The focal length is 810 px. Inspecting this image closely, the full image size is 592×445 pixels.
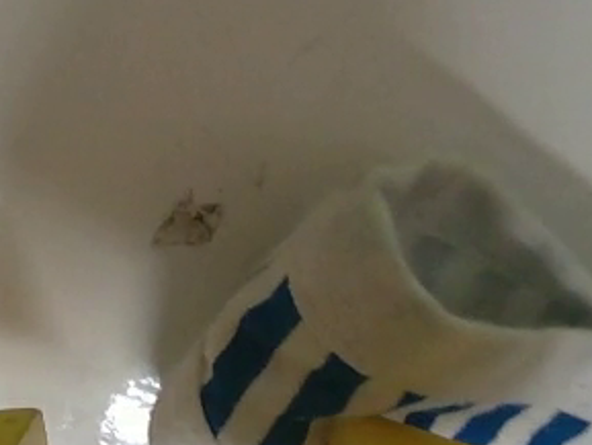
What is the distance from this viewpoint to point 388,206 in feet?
0.327

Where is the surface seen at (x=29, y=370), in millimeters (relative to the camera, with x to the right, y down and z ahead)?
(-36, 20, 106)

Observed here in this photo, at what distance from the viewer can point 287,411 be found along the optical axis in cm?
10.2

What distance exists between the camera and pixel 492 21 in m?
0.098

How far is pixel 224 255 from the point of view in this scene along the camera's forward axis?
0.104 m

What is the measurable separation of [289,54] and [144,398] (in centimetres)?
5.0

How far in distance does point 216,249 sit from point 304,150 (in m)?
0.017

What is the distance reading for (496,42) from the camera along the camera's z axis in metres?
0.099

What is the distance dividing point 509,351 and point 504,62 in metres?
0.034

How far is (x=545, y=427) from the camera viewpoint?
0.355ft

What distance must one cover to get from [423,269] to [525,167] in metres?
0.018

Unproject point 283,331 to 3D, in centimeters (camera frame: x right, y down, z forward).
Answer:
(-0.2, 1.3, 9.9)

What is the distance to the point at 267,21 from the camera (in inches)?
3.74

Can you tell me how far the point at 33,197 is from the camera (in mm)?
99

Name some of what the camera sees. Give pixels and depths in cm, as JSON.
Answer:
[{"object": "white-bound strap", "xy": [425, 275], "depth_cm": 10.5}]
